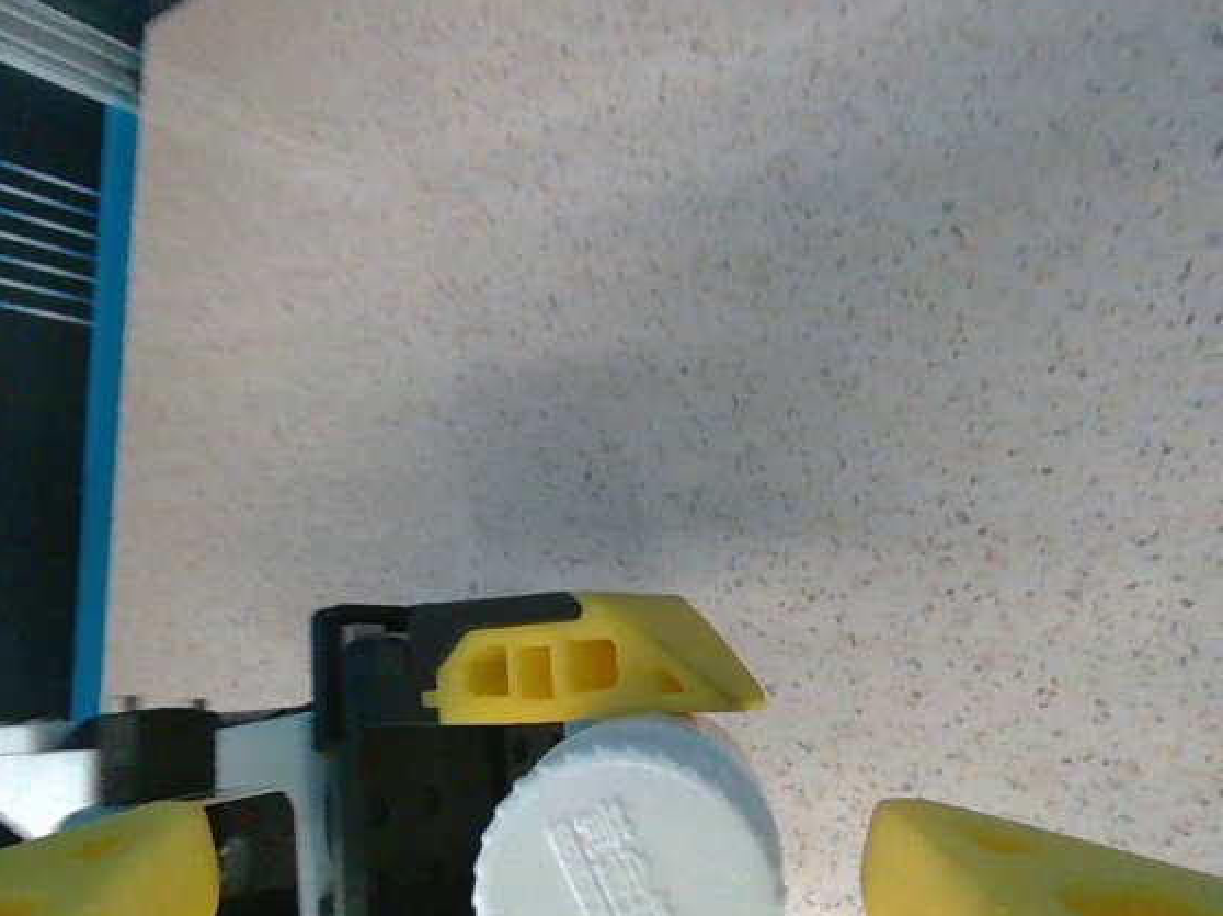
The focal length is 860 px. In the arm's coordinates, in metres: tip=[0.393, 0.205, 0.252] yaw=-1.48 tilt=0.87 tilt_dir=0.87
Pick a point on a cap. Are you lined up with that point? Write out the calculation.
Cap: pixel (632, 890)
Going straight down, the gripper lands at: (652, 808)
Gap right in the image: about -0.002 m
Gap up in the image: about -0.011 m
Image right, in the arm's axes = (cos(yaw), sin(yaw)) = (cos(-1.48), sin(-1.48)) = (0.091, -0.996)
Image up, in the arm's axes = (-sin(yaw), cos(yaw)) = (0.996, 0.091)
Move = gap right * image right + gap up * image up = -0.002 * (0.091, -0.996) + (-0.011) * (0.996, 0.091) = (-0.011, 0.001) m
Target = tip + move = (0.393, 0.205) + (-0.011, 0.001) = (0.382, 0.206) m
Distance to move = sqrt((-0.011)^2 + 0.001^2) = 0.011 m
Lined up (within 0.02 m)? 0.011 < 0.02, so yes
